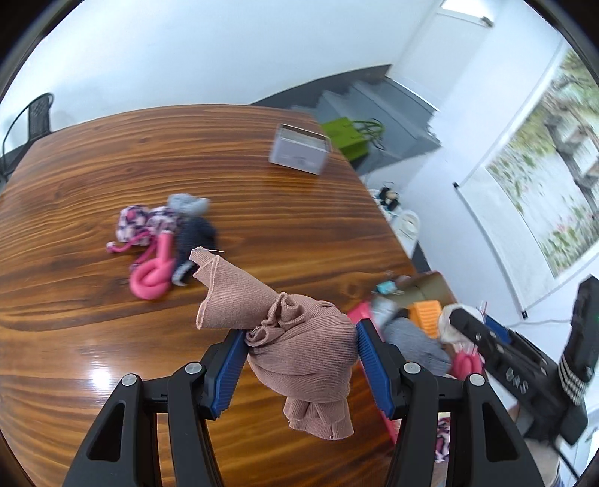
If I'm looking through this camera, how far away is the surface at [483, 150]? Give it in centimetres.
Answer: Roughly 81.4 centimetres
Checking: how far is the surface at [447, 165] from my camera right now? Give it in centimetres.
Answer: Roughly 106.3 centimetres
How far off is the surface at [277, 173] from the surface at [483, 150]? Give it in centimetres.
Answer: Roughly 113.9 centimetres
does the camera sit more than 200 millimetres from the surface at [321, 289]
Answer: Yep
